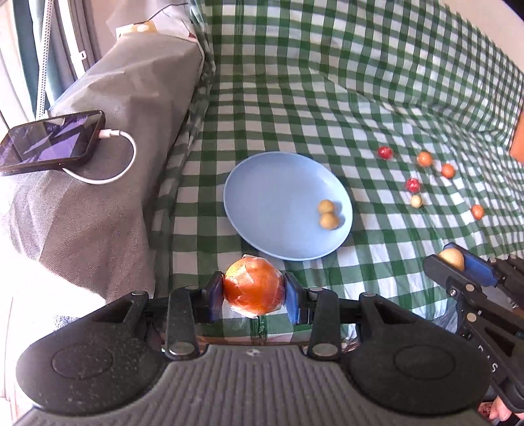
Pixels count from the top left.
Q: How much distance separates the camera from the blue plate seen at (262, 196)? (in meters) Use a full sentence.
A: Measured from the camera, the blue plate seen at (262, 196) is 0.371 m away.
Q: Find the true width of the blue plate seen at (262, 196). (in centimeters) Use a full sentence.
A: Edge to edge, the blue plate seen at (262, 196) spans 19.5 cm.
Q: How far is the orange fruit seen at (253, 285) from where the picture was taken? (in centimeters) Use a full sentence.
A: The depth of the orange fruit seen at (253, 285) is 12.5 cm.
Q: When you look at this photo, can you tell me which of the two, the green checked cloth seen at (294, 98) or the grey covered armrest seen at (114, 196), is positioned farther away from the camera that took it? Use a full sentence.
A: When the green checked cloth seen at (294, 98) and the grey covered armrest seen at (114, 196) are compared by camera distance, the farther is the green checked cloth.
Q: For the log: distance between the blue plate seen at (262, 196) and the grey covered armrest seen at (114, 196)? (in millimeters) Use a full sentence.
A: The actual distance between the blue plate seen at (262, 196) and the grey covered armrest seen at (114, 196) is close to 219 mm.
